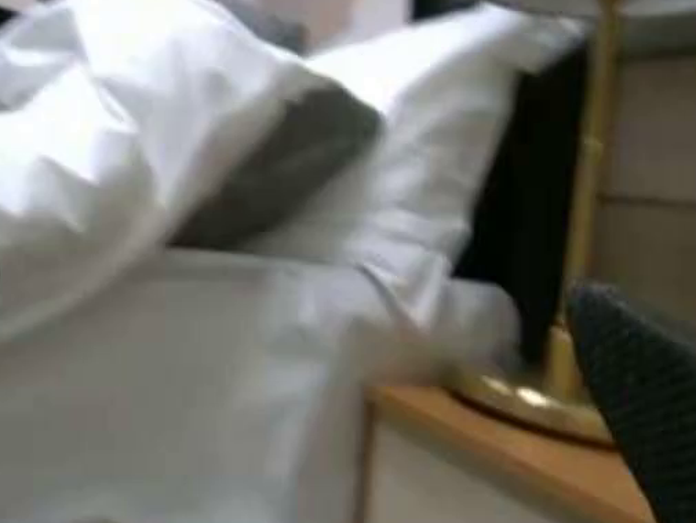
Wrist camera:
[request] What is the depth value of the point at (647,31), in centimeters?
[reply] It's about 89.6 centimeters away.
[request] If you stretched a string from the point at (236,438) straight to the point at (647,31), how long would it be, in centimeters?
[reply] The distance is about 62.5 centimeters.
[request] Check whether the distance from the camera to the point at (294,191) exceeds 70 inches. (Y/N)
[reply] N.
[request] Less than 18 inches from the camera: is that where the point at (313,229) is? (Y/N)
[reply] N.
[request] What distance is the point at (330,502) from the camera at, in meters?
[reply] I'd say 0.713 meters.
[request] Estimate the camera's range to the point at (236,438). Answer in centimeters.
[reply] That's 63.7 centimeters.
